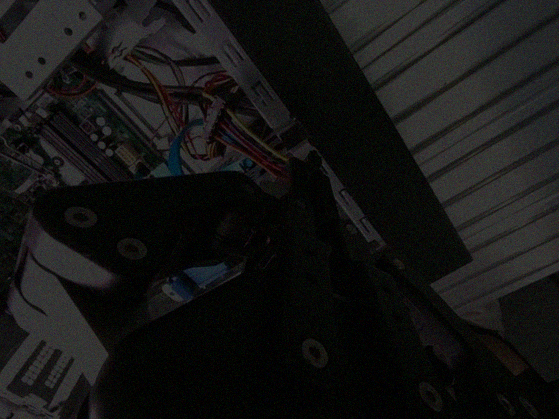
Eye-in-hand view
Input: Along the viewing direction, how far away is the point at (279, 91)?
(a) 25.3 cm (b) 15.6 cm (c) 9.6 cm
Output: b
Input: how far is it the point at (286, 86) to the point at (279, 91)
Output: 0.3 cm
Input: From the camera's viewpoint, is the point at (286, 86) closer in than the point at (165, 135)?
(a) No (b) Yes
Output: b
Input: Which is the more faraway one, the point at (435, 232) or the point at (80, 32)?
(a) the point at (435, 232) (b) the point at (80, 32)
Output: a
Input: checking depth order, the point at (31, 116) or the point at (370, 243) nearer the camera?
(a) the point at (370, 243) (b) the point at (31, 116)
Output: a
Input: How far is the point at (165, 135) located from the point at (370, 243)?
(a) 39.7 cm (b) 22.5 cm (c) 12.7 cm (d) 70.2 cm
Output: b
